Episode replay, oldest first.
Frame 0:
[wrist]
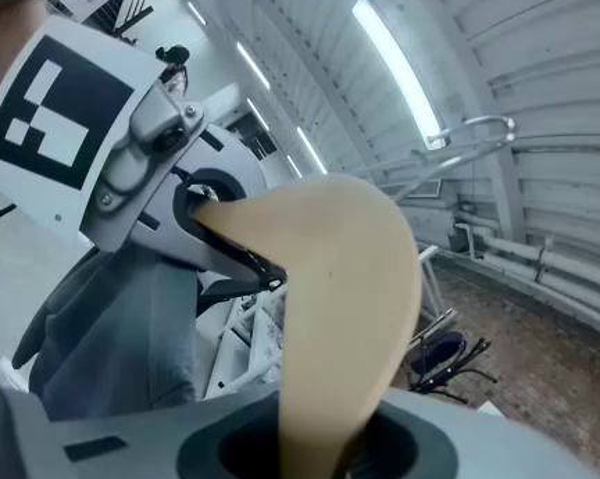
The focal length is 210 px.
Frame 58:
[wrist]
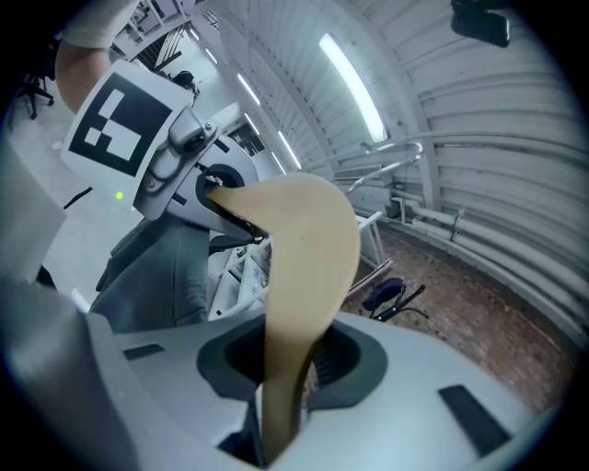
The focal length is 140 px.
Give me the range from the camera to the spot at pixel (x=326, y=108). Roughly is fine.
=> 188 centimeters
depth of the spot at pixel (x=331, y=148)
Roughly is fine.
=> 261 centimeters
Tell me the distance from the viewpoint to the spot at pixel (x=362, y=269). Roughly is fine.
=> 159 centimeters
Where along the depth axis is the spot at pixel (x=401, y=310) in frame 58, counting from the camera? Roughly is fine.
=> 62 centimeters
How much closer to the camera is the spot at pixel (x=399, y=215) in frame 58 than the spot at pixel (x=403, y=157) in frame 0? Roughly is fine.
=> 73 centimeters
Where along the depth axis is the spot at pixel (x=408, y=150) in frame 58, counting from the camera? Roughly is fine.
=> 122 centimeters
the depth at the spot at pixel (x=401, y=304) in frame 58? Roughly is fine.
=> 62 centimeters
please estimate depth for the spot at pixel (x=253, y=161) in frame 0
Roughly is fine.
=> 14 centimeters
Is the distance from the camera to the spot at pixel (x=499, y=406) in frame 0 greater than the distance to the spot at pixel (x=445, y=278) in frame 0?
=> nope
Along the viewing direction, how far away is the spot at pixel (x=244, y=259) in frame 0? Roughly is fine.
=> 16 centimeters
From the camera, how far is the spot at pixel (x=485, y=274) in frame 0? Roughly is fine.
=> 148 centimeters
